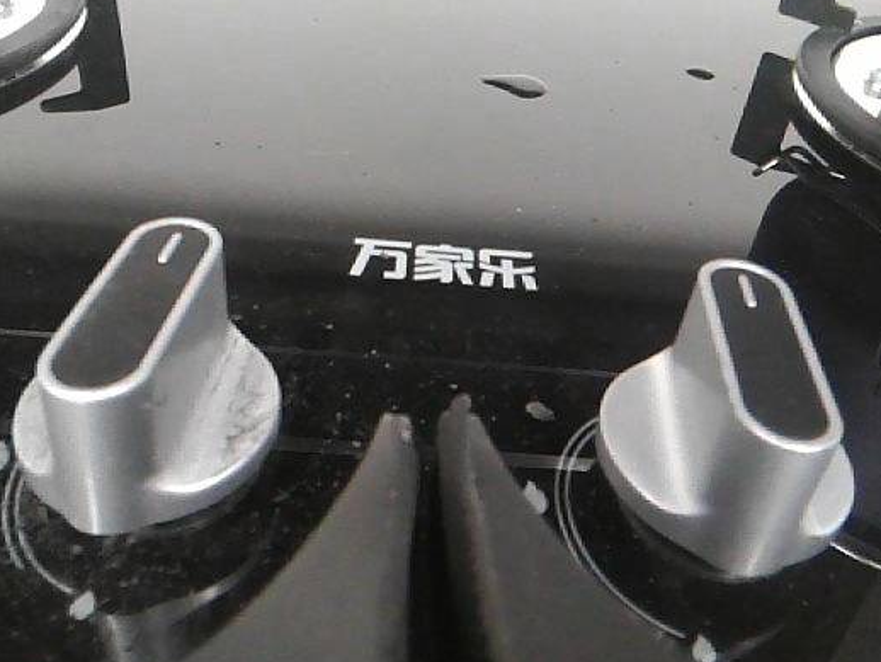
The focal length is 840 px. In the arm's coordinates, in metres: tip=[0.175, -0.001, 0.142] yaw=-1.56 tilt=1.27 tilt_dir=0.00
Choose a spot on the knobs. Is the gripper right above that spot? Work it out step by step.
Knobs: pixel (150, 375)
Where the gripper would land: (408, 612)
Error right in the picture ~ -0.041 m
Error up in the picture ~ 0.013 m
Picture right, in the arm's axes = (cos(yaw), sin(yaw)) = (cos(-1.56), sin(-1.56)) = (0.011, -1.000)
Picture up, in the arm's axes = (-sin(yaw), cos(yaw)) = (1.000, 0.011)
Move = error right * picture right + error up * picture up = -0.041 * (0.011, -1.000) + 0.013 * (1.000, 0.011) = (0.013, 0.041) m
Target = tip + move = (0.175, -0.001) + (0.013, 0.041) = (0.188, 0.040) m
Length of the move = sqrt(0.013**2 + 0.041**2) = 0.043 m
Lined up (within 0.02 m)? 0.043 >= 0.02, so no
